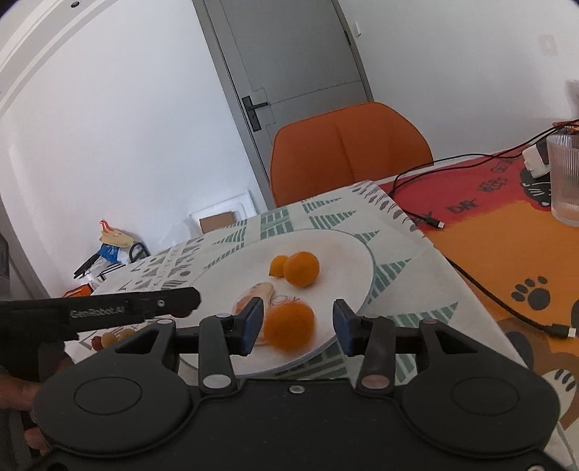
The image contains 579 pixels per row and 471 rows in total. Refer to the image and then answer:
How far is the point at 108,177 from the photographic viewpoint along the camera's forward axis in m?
1.609

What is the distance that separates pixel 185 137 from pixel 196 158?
0.164 metres

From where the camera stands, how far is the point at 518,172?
361 millimetres

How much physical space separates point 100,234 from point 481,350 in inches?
93.82

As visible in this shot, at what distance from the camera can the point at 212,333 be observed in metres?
0.081

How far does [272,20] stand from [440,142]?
1267mm

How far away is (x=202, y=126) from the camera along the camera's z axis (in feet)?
5.102

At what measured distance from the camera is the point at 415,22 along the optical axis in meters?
0.717

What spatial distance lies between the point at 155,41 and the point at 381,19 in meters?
1.420

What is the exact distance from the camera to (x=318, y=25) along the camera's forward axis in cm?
132.0

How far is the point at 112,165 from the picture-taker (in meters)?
1.579

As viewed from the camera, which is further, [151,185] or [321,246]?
[151,185]

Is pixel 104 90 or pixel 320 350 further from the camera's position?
pixel 104 90

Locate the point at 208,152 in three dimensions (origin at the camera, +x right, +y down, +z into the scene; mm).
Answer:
(-575, -562, 1626)

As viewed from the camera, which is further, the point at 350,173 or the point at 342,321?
the point at 350,173

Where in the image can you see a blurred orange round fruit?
(288, 326)

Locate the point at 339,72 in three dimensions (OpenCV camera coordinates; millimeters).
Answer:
(267, -1054, 1463)

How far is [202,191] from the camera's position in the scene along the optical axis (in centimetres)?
172.9
